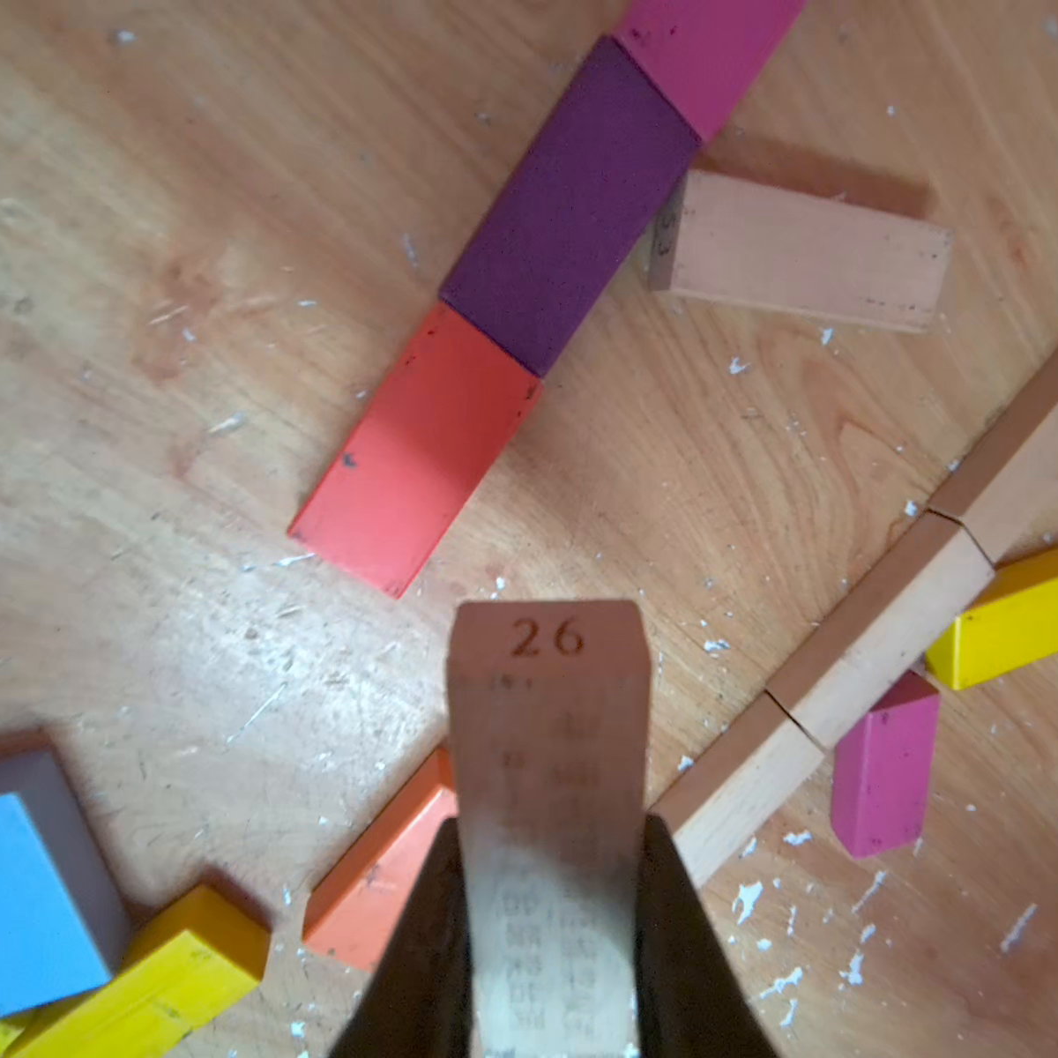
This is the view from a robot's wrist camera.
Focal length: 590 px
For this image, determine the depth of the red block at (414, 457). Roughly 135 mm
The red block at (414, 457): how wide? Roughly 29 mm
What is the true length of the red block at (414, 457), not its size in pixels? Roughly 60 mm
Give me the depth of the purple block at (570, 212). Roughly 128 mm
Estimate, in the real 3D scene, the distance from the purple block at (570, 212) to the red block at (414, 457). Roughly 61 mm
